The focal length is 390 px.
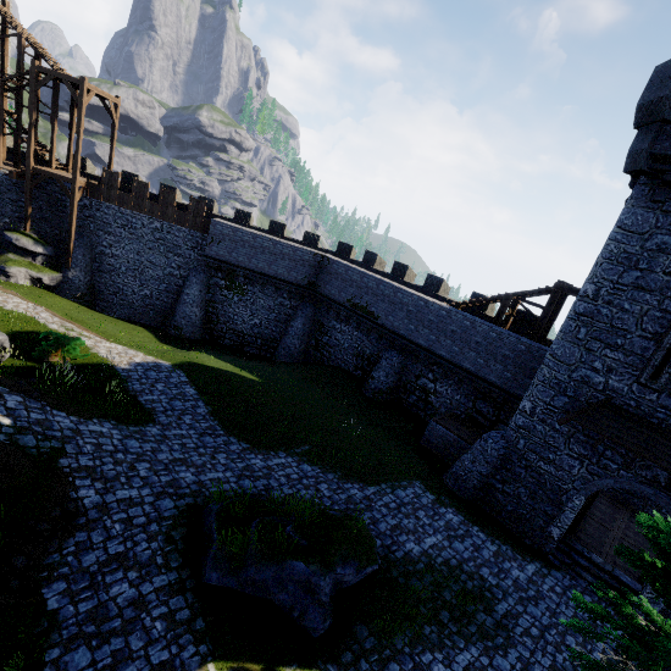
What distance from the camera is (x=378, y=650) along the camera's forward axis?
9.15 metres

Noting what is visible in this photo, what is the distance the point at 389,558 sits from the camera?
12228mm

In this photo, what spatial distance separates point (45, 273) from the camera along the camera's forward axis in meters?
27.1

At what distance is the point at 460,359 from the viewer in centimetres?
2098

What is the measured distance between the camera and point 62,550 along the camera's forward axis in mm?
8851

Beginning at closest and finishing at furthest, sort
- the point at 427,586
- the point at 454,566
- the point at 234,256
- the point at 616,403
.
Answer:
the point at 427,586 < the point at 454,566 < the point at 616,403 < the point at 234,256

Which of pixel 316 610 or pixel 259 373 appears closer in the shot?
pixel 316 610

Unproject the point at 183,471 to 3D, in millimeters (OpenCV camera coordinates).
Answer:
(-4909, 4397, 12327)

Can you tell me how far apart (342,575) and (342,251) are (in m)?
26.2

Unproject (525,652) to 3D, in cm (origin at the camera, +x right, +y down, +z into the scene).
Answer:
(525, 878, 1037)

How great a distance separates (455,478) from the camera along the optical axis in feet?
55.6

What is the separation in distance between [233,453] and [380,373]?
11.6 meters

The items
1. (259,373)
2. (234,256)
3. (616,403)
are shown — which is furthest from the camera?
(234,256)

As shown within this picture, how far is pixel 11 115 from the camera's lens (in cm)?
2839

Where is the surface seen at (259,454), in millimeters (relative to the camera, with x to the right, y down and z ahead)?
(-2953, 4602, 14802)

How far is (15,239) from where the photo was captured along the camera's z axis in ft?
86.2

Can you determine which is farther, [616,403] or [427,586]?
[616,403]

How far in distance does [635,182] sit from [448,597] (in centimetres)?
1555

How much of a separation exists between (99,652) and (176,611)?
1530mm

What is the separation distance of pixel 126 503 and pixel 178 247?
2191 cm

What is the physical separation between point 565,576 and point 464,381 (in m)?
9.83

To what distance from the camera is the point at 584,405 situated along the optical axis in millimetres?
14400
